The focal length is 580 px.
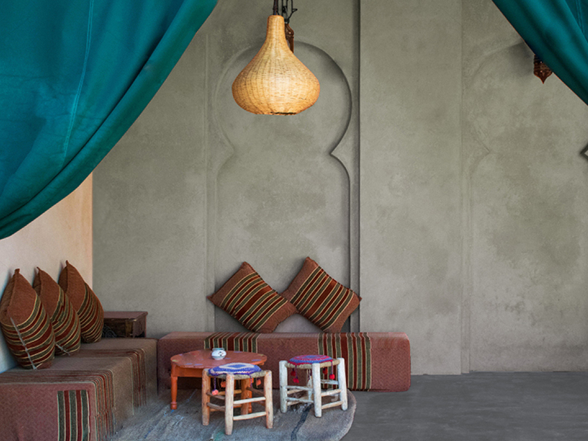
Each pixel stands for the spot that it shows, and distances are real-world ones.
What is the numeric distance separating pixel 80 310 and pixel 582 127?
5328 mm

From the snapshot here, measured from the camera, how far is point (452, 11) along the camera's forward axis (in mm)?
5875

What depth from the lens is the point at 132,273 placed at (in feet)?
19.8

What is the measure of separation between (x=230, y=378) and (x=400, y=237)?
2.58 metres

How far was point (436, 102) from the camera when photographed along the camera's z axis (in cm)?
589

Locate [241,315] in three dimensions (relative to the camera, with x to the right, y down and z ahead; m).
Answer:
(-0.54, 0.97, 5.90)

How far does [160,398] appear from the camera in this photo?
5.05 metres

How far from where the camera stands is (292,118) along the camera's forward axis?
6.13 meters

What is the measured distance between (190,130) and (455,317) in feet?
11.0

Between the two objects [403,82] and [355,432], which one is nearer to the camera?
[355,432]

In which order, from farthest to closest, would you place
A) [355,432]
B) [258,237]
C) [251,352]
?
[258,237] > [251,352] > [355,432]

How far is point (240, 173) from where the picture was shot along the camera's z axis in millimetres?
6130

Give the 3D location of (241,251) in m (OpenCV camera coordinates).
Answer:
(-0.56, 0.33, 6.13)

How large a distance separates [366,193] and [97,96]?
4.26 meters

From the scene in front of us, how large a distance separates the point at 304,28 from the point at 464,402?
397 centimetres

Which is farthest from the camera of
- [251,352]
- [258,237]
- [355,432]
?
[258,237]

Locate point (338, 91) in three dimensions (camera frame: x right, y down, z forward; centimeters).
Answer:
(47, -138, 612)

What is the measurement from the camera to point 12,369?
4220 mm

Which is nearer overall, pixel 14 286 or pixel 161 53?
pixel 161 53

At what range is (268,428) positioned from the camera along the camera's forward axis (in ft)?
13.7

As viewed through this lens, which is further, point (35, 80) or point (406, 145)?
point (406, 145)

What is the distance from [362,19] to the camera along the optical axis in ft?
19.4

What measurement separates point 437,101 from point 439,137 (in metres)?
0.37
